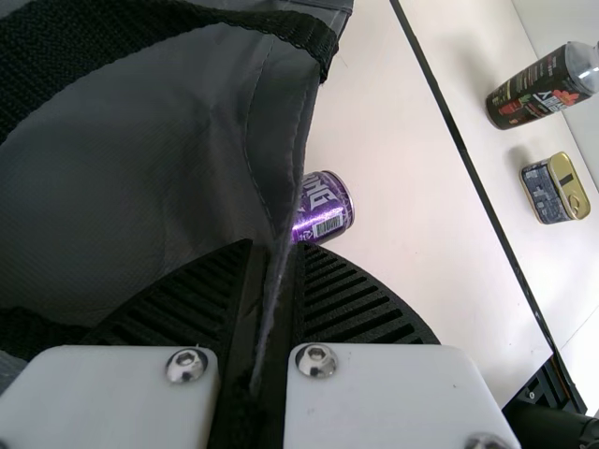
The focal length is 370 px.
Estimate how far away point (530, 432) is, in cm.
39.4
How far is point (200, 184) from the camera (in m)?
0.231
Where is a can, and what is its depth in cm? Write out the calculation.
Location: (558, 198)
Endpoints: (543, 161), (567, 220)
Span in the image = sqrt((567 - 543)**2 + (220 - 161)**2) = 64 px
Real span ~ 8.9 cm
Depth = focal length * real span / span in the image = 370 * 8.9 / 64 = 51.5 cm
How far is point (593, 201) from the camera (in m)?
0.635
